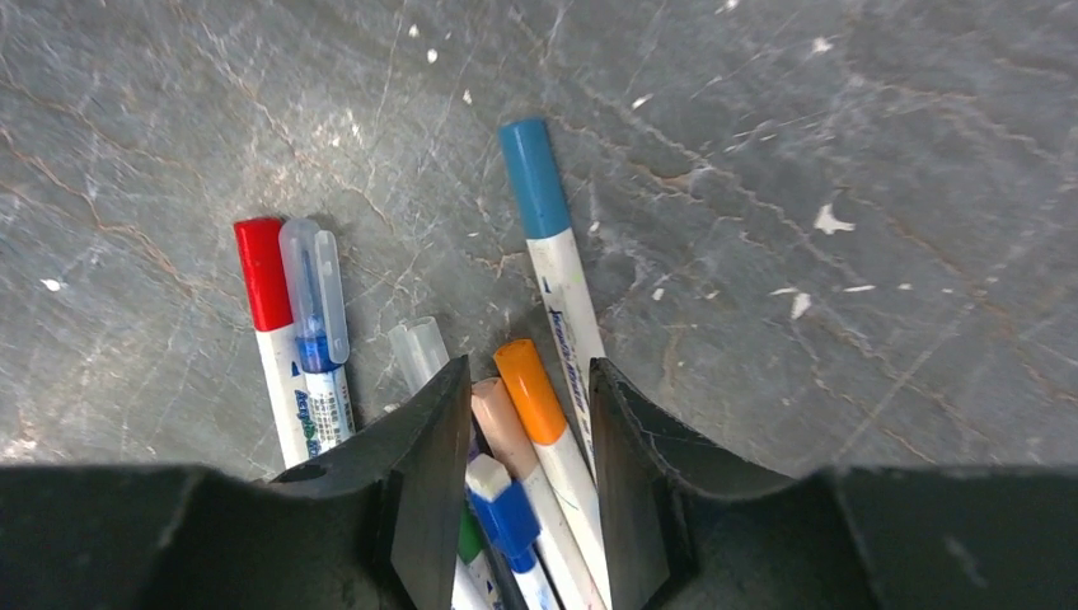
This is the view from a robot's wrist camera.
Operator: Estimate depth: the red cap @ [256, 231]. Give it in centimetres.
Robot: 14.9 centimetres.
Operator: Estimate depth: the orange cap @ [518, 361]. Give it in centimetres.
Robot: 16.0 centimetres.
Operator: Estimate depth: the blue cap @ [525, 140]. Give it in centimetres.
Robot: 14.0 centimetres.
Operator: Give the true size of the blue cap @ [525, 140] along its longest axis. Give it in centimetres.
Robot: around 3.0 centimetres
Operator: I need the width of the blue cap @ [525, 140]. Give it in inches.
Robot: roughly 0.5 inches
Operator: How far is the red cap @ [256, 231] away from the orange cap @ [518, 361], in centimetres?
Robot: approx 8.0 centimetres
